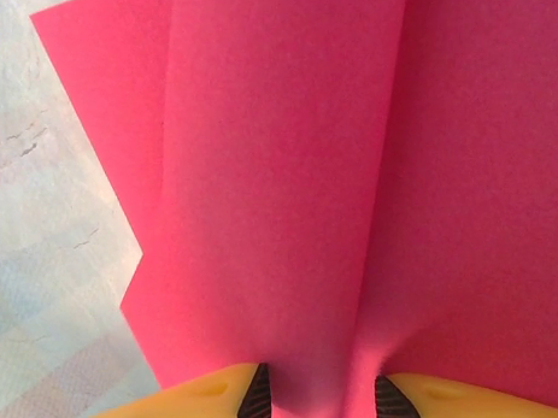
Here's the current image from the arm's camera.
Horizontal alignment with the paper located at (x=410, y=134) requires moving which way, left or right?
right
